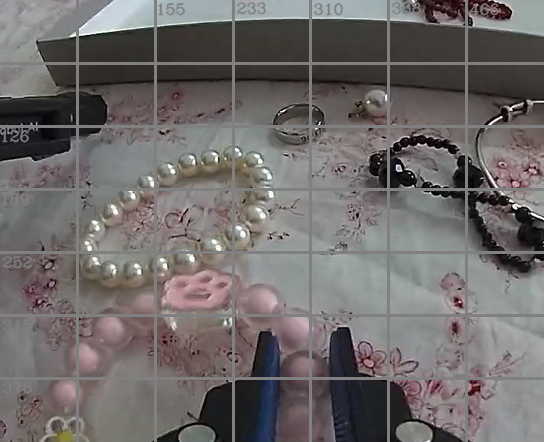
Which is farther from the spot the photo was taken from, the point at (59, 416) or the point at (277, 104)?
point at (277, 104)
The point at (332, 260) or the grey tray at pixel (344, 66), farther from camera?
grey tray at pixel (344, 66)
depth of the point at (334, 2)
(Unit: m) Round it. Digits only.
0.27
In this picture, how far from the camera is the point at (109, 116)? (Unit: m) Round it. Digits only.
0.23
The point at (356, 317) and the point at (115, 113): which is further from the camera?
point at (115, 113)
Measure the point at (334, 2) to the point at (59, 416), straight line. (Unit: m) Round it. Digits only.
0.27
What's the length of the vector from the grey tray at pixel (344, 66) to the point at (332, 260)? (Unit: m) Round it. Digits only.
0.10
